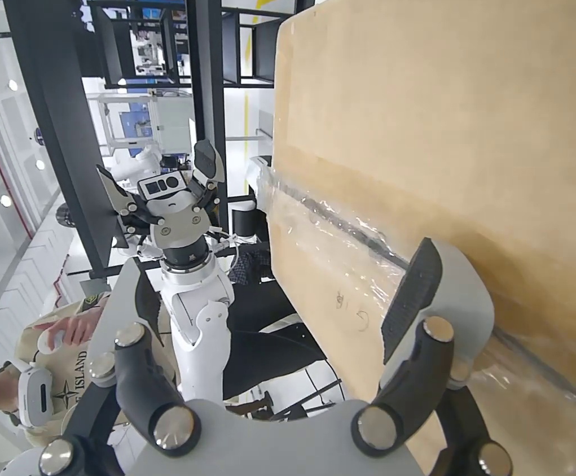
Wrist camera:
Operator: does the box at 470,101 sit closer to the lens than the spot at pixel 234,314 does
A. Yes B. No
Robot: A
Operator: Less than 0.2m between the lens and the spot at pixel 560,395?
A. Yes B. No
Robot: A
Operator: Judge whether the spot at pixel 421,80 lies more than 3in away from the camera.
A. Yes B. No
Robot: A
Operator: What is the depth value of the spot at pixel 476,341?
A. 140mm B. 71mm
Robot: B
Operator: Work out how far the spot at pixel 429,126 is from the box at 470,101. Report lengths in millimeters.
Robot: 18mm
